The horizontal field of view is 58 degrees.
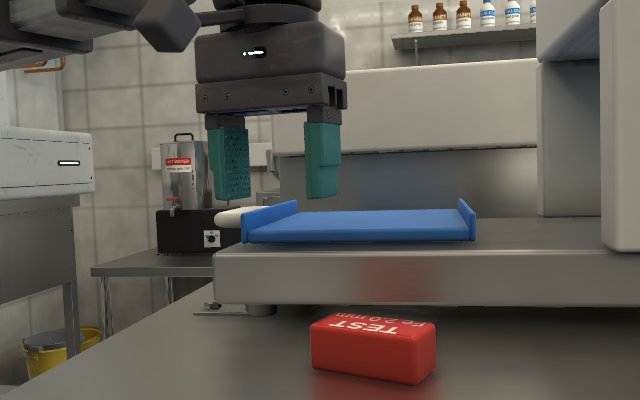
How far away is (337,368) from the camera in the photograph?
0.295 meters

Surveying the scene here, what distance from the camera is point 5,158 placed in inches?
26.86

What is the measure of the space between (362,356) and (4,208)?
66.00 inches

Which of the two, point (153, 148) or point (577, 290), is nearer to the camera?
point (577, 290)

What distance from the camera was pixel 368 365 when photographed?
0.286 metres

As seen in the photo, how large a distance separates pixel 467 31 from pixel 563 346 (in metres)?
2.198

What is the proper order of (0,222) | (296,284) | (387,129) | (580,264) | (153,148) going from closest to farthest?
(580,264) < (296,284) < (387,129) < (0,222) < (153,148)

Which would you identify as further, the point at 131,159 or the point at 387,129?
the point at 131,159

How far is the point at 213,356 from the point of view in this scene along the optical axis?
333 millimetres

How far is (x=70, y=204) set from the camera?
6.507ft

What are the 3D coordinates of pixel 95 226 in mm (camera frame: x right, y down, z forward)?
(-1154, 136, 2965)

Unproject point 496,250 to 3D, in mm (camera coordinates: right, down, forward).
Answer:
(114, 33, 371)

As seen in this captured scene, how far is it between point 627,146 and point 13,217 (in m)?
1.764

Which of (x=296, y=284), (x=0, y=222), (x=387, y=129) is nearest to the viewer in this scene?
(x=296, y=284)

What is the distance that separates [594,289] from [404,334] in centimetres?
15.4

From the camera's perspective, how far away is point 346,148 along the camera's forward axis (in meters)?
0.775

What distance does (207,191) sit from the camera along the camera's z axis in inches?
97.56

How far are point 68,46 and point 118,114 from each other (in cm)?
247.1

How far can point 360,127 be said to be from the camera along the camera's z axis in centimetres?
76.9

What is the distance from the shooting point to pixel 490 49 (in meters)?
2.553

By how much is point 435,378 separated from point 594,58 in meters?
0.393

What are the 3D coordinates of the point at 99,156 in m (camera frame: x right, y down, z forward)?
(-1.123, -0.221, 2.937)

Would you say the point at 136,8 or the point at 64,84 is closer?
the point at 136,8
